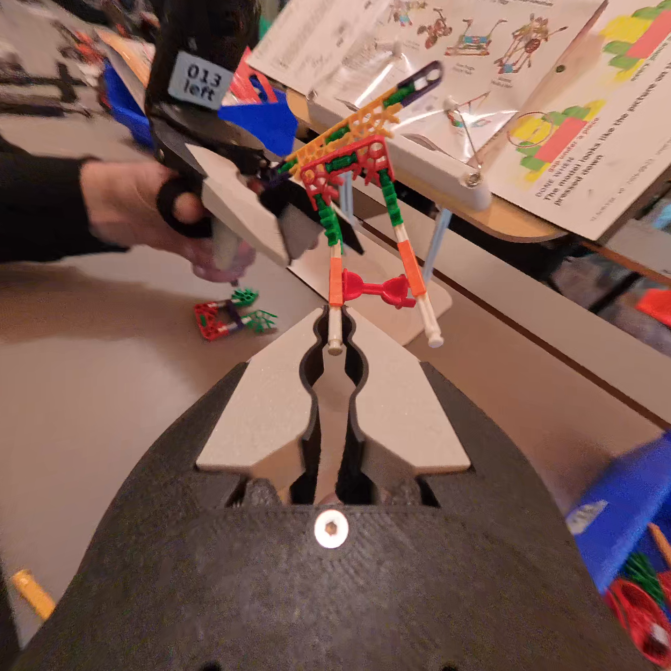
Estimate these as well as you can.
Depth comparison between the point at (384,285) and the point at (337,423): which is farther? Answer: The point at (337,423).
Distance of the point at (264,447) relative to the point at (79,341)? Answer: 282 millimetres.
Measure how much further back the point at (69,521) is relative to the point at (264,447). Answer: 106 millimetres.
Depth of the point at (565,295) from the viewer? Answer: 2263 millimetres.
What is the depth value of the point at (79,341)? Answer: 252 millimetres.
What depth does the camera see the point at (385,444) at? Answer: 68 millimetres.
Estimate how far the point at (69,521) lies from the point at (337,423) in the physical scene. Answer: 186 millimetres.
